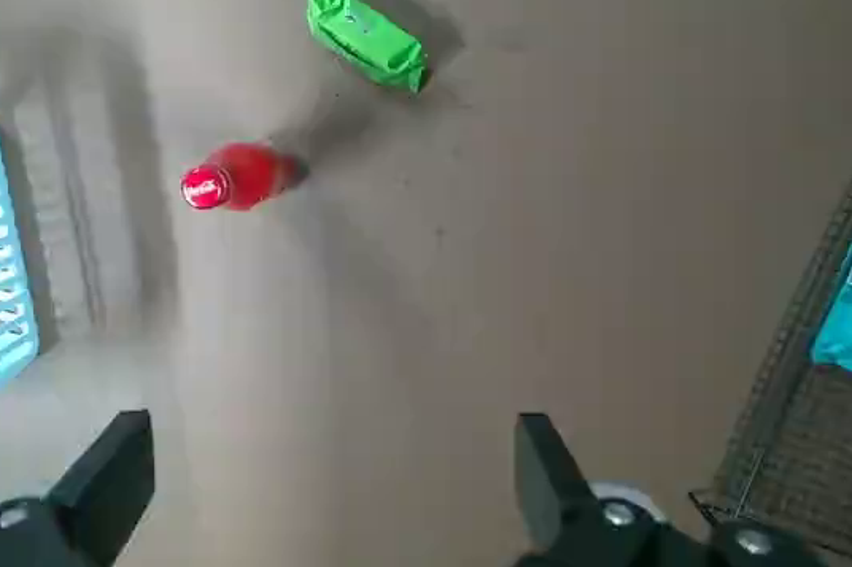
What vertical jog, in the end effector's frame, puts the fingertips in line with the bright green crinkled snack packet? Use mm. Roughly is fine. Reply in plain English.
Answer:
Viewed through the wrist-mounted camera, the bright green crinkled snack packet is displaced vertically from the gripper's boresight by 158 mm up.
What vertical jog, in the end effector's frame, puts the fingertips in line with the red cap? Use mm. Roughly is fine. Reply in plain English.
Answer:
Viewed through the wrist-mounted camera, the red cap is displaced vertically from the gripper's boresight by 38 mm up.
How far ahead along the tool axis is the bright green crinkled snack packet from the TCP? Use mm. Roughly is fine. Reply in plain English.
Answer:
The forward offset of the bright green crinkled snack packet from the gripper's fingertips along the gripper's pointing direction is 367 mm.
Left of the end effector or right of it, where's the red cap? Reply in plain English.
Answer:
Relative to my fingers, the red cap is on my left.
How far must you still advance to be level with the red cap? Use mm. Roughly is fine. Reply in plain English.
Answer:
The along-axis distance from the fingertips to the red cap works out to 240 mm.
